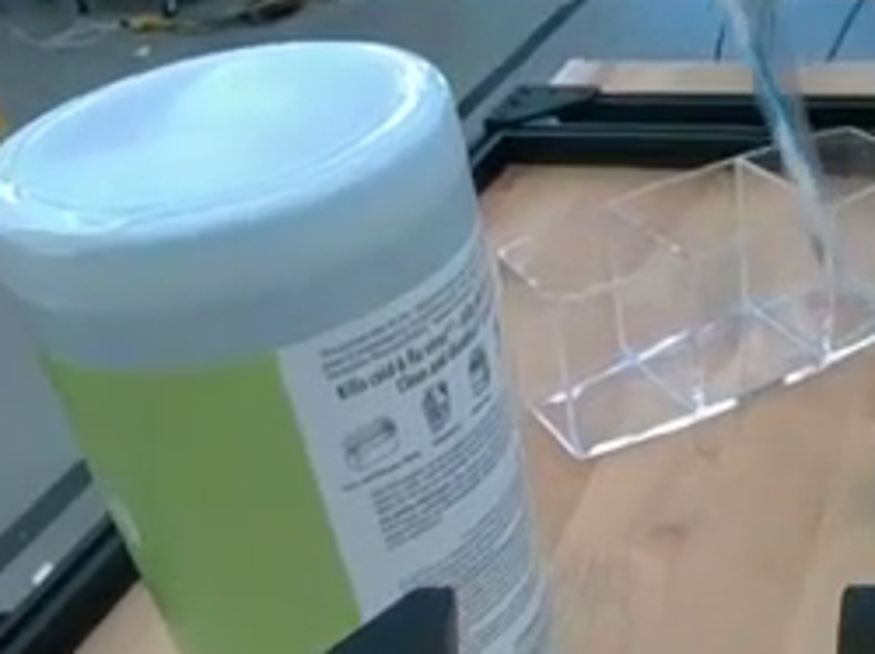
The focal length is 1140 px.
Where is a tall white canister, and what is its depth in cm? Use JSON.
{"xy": [229, 211], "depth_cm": 21.1}
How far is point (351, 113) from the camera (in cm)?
23.6
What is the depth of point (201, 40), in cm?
383.9
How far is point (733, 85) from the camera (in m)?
0.777
